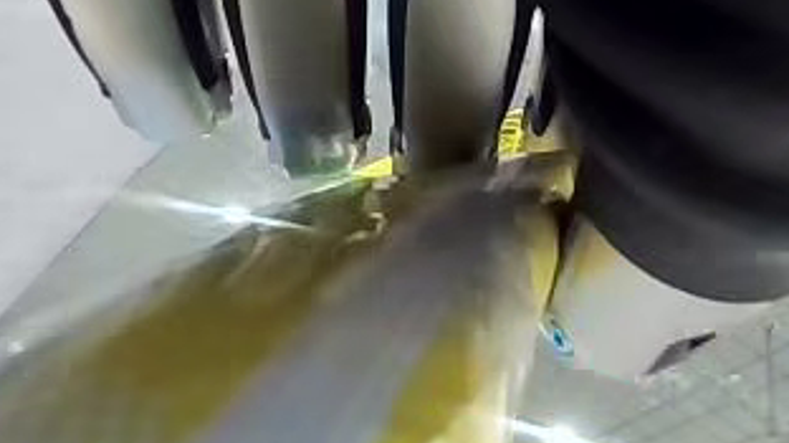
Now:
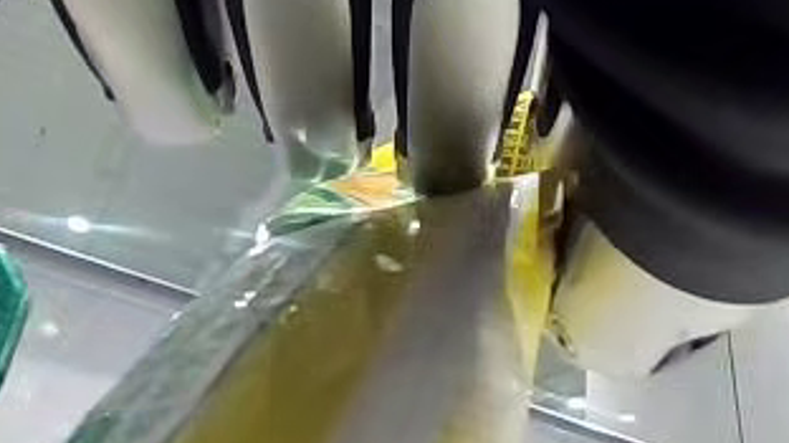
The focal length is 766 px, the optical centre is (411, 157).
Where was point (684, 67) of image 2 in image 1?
on the gripper
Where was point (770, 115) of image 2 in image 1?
on the gripper
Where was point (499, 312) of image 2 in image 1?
moved
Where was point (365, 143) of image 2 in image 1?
on the gripper
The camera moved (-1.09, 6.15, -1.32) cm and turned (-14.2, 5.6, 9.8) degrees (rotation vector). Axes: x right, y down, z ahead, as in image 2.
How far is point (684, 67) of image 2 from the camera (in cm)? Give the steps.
Match in image 1: it moves with the camera, so can't triangulate
Depth by eye ~ 6.9 cm
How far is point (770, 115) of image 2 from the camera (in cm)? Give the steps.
Match in image 1: it moves with the camera, so can't triangulate
Depth by eye ~ 6.8 cm
